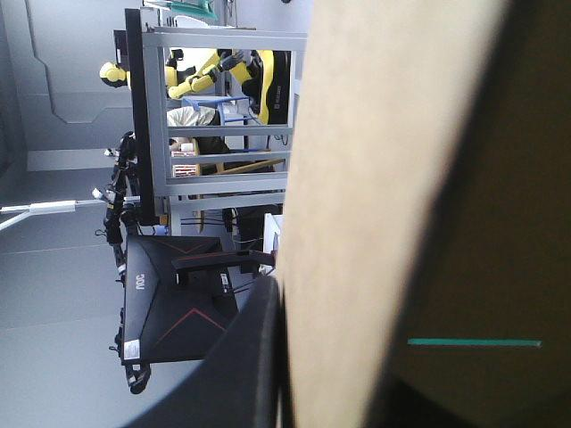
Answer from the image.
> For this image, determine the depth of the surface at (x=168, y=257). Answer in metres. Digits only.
1.719
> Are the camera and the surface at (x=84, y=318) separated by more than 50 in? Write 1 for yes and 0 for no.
1
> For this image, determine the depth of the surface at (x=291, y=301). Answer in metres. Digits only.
0.097
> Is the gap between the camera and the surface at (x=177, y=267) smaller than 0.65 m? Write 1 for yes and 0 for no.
0
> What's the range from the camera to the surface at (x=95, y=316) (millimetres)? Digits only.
3095
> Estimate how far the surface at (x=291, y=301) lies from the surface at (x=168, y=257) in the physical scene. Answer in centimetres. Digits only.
169.8
